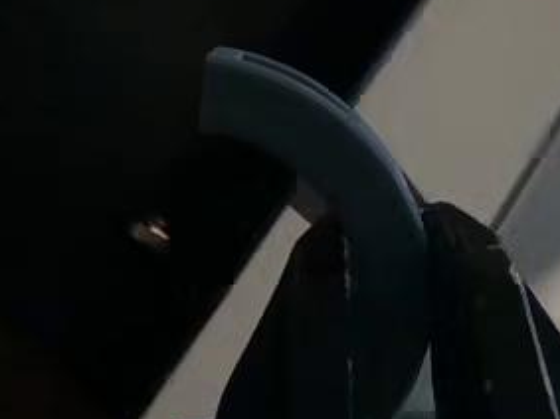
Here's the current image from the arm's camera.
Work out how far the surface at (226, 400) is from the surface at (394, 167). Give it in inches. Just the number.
1.4

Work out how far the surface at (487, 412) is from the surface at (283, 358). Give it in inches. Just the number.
0.8

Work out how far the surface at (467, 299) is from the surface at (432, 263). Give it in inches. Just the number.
0.5

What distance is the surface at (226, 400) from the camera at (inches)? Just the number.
3.2

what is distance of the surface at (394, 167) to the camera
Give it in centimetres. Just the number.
9.7

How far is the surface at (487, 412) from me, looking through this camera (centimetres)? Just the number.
7.4

